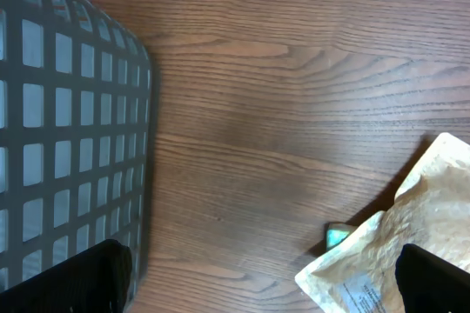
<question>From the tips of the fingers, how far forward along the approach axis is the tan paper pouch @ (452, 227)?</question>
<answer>approx. 4.4 inches</answer>
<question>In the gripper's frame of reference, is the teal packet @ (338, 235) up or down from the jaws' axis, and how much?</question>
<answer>down: 5.5 inches</answer>
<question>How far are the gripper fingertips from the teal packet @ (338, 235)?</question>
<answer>approx. 9.3 inches</answer>
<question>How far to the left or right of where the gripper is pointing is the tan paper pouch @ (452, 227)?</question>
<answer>right: 6.3 inches</answer>
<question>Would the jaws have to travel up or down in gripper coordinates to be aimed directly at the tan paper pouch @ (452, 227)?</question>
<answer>down</answer>
